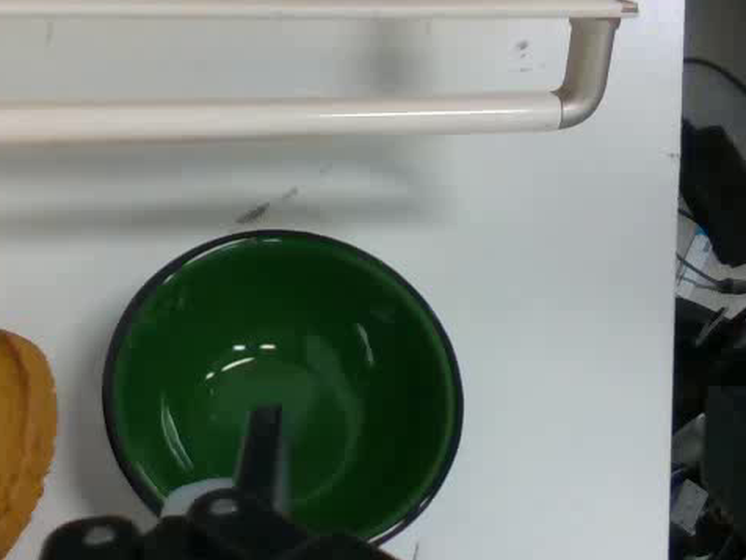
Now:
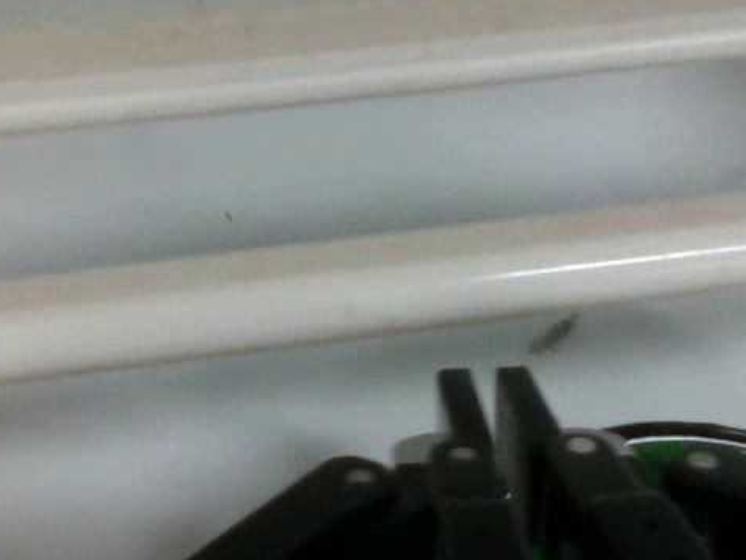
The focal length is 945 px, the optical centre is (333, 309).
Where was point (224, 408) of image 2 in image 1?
[57, 242]
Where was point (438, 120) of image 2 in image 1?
[201, 93]
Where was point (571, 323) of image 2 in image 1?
[264, 209]
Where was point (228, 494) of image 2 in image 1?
[55, 290]
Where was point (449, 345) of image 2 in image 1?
[195, 218]
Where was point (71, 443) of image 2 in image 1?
out of view
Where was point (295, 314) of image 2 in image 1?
[84, 126]
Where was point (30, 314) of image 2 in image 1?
out of view
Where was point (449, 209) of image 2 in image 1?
[204, 145]
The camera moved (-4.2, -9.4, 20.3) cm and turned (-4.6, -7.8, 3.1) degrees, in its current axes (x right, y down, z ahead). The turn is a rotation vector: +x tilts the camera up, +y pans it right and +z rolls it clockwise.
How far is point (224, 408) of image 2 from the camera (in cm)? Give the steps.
Same point in image 1: (57, 242)
Lens distortion: small
Corrected for the turn = (57, 242) rotated by (4.6, 7.8, -3.1) degrees = (185, 180)
Disparity in y = 180 - 408 = -228 px
Pixels from centre = 180 - 309 = -129 px
Depth = (focal length * move down - pixels from centre * move ahead) / disparity = (945 * (-9.4) - (-129) * 20.3) / (-228) = (-8883 - (-2618.7)) / (-228) = -6264.3 / (-228) = 27.5 cm
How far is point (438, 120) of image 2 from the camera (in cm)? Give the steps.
Same point in image 1: (201, 93)
Lens distortion: small
Corrected for the turn = (201, 93) rotated by (4.6, 7.8, -3.1) degrees = (315, 18)
Disparity in x = 315 - 438 = -123 px
Pixels from centre = 315 - 333 = -18 px
Depth = (focal length * move right - pixels from centre * move ahead) / disparity = (945 * (-4.2) - (-18) * 20.3) / (-123) = (-3969 - (-365.4)) / (-123) = -3603.6 / (-123) = 29.3 cm
